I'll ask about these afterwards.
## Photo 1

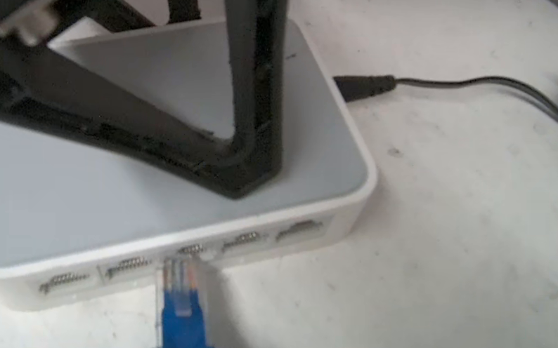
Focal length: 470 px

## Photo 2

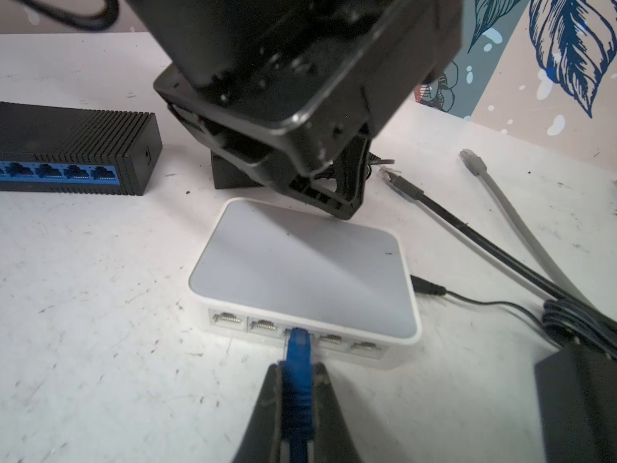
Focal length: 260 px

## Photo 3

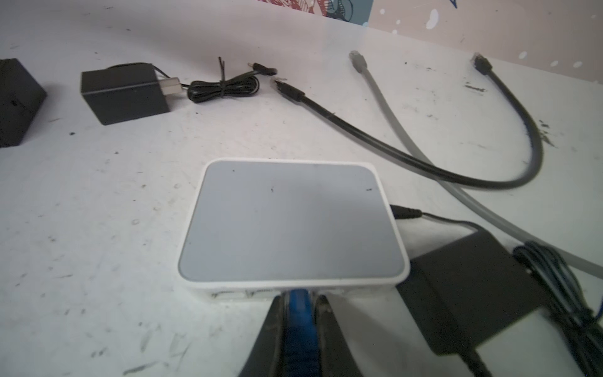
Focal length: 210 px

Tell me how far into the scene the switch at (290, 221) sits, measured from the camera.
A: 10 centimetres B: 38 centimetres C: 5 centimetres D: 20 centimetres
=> A: 10 centimetres
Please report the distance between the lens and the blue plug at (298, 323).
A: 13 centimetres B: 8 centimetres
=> B: 8 centimetres
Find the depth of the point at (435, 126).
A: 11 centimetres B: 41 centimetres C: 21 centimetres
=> C: 21 centimetres
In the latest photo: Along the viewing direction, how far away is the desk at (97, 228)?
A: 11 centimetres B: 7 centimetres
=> A: 11 centimetres
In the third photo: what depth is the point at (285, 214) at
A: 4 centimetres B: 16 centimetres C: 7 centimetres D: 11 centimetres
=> D: 11 centimetres
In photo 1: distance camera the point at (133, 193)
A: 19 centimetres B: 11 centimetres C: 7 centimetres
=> B: 11 centimetres
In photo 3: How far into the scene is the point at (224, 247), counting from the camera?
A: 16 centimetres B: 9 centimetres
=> B: 9 centimetres
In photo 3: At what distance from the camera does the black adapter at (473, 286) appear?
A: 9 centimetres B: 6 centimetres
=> A: 9 centimetres
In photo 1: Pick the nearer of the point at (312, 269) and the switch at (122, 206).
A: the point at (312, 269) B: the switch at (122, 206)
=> B: the switch at (122, 206)
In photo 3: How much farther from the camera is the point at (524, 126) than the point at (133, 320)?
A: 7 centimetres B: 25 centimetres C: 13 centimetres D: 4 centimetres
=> C: 13 centimetres
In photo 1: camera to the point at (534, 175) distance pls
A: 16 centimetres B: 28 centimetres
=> A: 16 centimetres
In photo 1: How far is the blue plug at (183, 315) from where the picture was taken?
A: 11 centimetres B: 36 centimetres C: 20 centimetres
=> A: 11 centimetres
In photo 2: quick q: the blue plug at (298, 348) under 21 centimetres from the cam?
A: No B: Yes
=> B: Yes
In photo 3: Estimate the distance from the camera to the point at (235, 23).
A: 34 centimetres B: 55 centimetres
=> A: 34 centimetres
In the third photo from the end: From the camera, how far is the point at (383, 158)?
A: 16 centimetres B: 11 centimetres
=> A: 16 centimetres
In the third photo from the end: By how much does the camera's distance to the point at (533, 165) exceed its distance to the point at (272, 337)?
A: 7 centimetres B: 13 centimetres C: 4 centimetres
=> C: 4 centimetres
